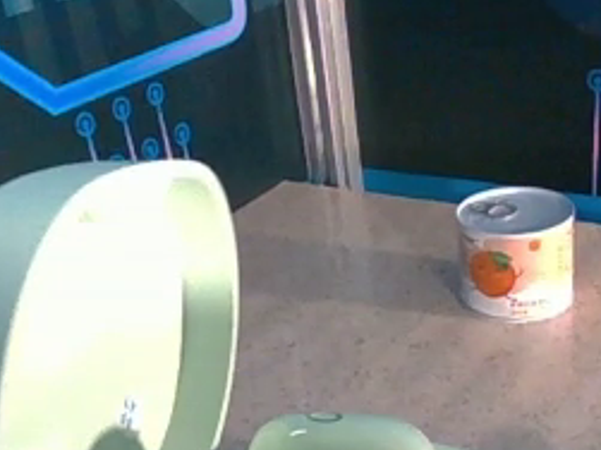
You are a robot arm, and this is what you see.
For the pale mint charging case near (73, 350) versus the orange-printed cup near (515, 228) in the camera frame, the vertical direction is down.
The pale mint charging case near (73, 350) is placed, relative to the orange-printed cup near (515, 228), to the left in this shot.
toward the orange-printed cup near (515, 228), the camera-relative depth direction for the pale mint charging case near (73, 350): farther
